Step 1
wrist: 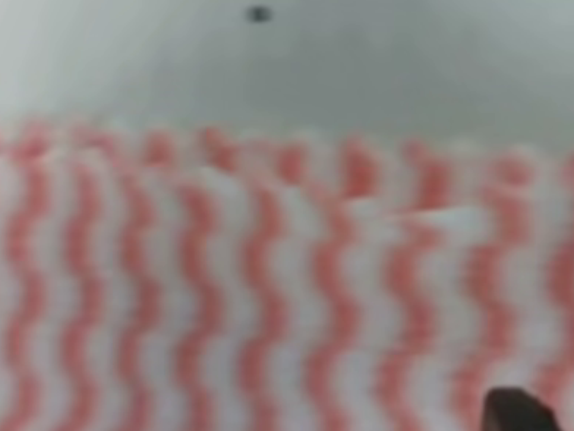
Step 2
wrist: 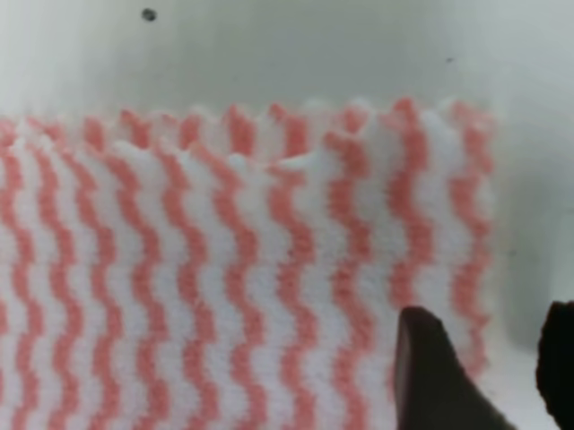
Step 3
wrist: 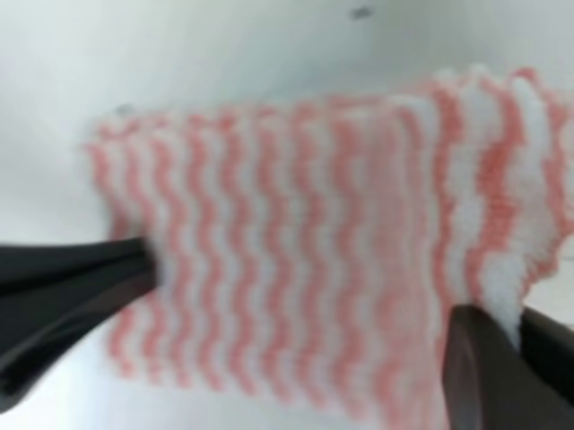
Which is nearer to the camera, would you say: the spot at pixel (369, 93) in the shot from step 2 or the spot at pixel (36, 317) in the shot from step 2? The spot at pixel (369, 93) in the shot from step 2 is closer to the camera.
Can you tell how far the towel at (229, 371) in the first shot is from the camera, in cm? Depth: 18.1 cm.
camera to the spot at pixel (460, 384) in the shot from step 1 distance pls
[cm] The camera is 16.8 cm from the spot at pixel (460, 384) in the shot from step 1.
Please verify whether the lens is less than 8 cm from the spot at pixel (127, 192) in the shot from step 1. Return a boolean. False
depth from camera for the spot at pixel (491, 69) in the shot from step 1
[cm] Maybe 17.7 cm.
